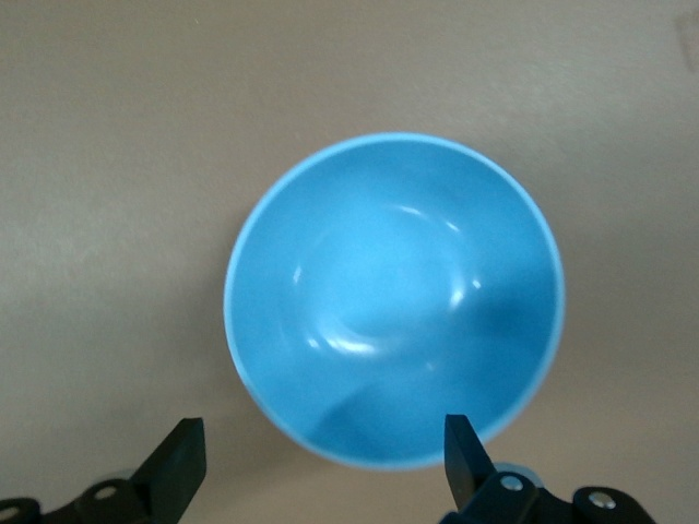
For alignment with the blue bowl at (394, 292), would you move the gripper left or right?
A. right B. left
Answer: A. right
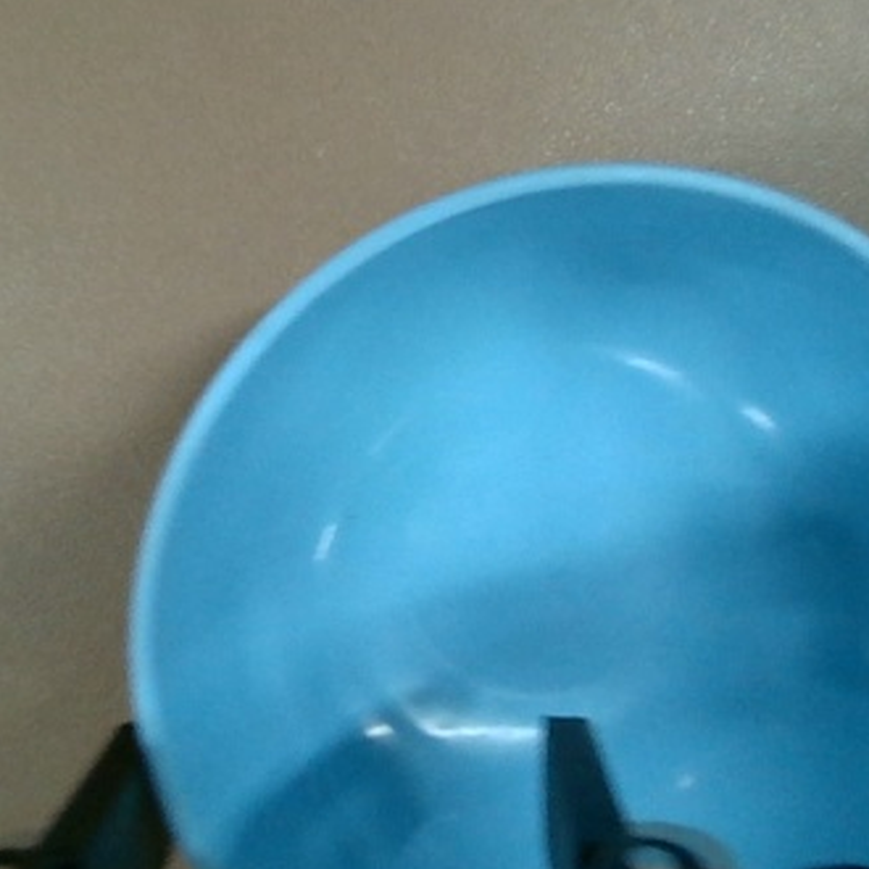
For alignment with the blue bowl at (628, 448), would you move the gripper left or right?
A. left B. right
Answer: B. right
